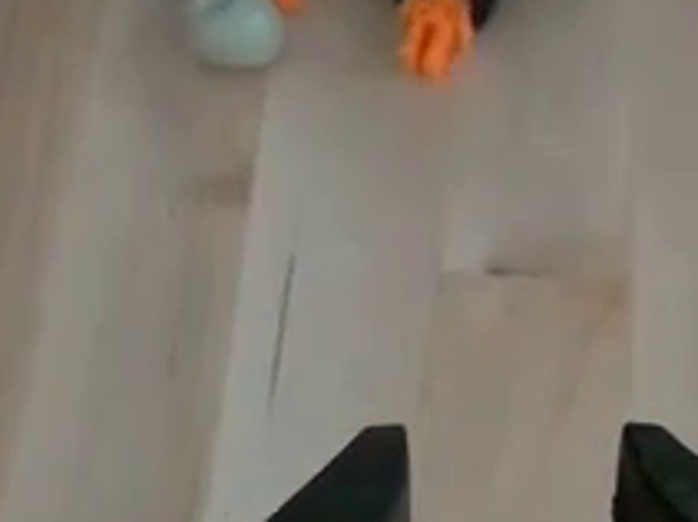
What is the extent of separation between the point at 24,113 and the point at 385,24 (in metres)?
0.090

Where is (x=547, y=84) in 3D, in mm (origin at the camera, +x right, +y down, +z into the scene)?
(49, -43, 263)

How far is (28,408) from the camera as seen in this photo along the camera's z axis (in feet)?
0.795

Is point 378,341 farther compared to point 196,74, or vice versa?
point 196,74

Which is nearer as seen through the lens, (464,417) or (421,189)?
(464,417)

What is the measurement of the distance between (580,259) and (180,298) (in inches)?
3.60

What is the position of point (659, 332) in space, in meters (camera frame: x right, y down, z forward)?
(0.070, 0.016, 0.238)

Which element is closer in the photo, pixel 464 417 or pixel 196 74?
pixel 464 417

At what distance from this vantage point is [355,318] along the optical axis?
24.4 centimetres

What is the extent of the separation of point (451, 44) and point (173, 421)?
111mm

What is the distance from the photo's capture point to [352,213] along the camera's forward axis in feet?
0.832

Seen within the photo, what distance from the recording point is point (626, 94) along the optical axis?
0.260 metres

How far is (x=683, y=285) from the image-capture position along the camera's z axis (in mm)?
242

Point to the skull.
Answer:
(236,14)

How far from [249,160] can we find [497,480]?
0.095m

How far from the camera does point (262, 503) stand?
0.231 meters

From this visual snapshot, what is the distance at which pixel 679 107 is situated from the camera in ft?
0.846

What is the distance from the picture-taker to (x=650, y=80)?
261 mm
